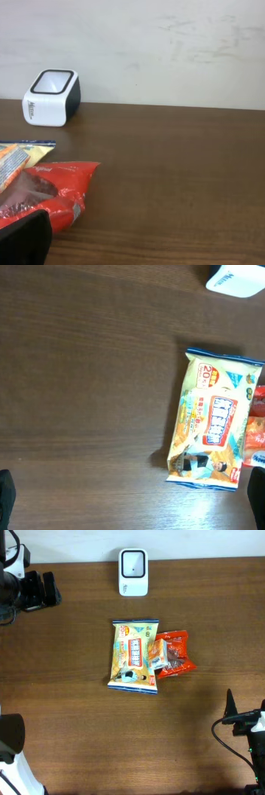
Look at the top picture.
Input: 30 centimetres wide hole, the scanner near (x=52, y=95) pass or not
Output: Yep.
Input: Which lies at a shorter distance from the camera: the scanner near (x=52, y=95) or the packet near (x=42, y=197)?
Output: packet
